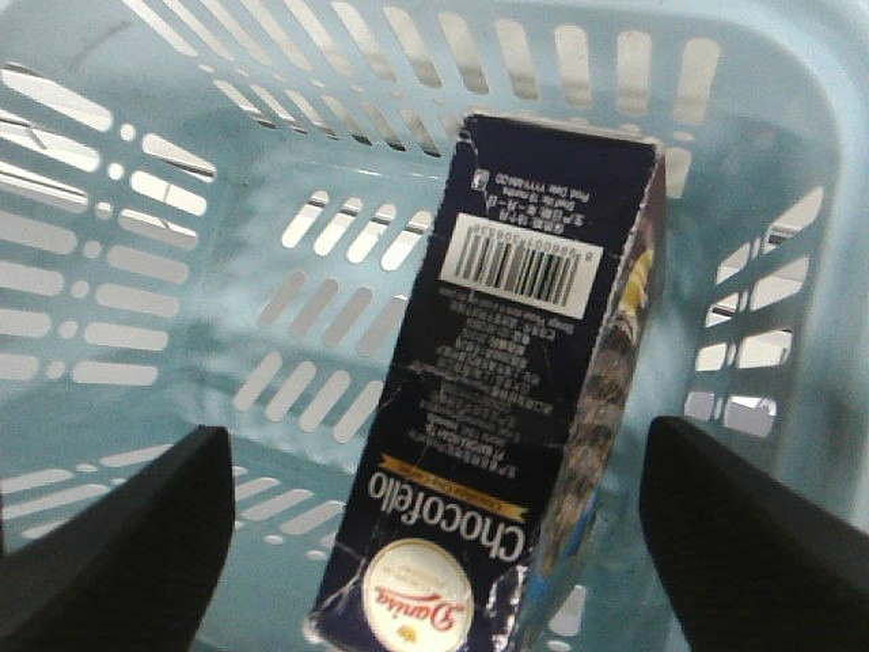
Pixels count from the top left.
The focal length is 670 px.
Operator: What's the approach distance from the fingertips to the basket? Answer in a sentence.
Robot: Looking down the gripper's axis, the fingertips are behind the basket by 9.6 in.
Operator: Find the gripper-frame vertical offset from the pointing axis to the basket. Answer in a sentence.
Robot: In the wrist view, the vertical jog that puts the tool tip in line with the basket is 0.6 in up.
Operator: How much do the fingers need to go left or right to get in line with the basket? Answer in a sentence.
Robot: The side offset from the fingertips to the basket works out to 4.1 in left.
